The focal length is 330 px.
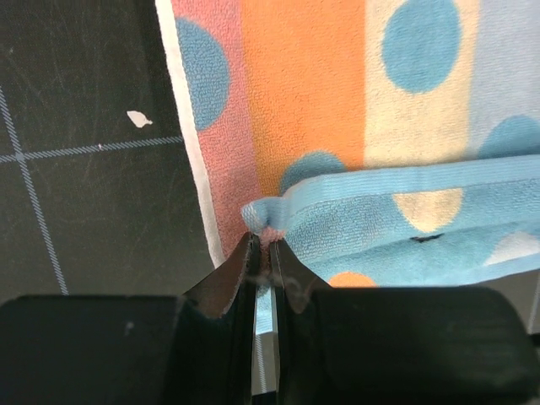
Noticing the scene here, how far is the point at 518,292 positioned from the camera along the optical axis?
24.2 centimetres

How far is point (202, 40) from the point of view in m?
0.14

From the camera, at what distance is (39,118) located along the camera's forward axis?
155 mm

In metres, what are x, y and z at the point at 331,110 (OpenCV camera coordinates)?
(0.031, -0.048, 0.169)

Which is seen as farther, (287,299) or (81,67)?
(81,67)

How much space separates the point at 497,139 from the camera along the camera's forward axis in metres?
0.19

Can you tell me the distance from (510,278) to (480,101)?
0.14 m

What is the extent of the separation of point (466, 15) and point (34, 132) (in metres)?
0.22

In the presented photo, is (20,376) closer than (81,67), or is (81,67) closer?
(20,376)

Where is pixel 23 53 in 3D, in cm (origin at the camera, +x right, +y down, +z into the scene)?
(-11.1, -6.7, 14.6)

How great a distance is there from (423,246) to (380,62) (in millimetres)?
114

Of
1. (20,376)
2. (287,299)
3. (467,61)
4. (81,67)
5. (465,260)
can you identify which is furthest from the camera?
(465,260)

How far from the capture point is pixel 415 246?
205 millimetres

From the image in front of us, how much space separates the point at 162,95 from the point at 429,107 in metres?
0.14

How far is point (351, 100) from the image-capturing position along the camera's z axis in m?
0.17

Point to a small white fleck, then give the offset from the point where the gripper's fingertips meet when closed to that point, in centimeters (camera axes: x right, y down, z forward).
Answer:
(139, 119), offset (-6.1, -6.0, 1.3)

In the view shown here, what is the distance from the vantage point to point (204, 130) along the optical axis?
0.16 meters

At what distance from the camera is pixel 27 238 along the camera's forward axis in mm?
171
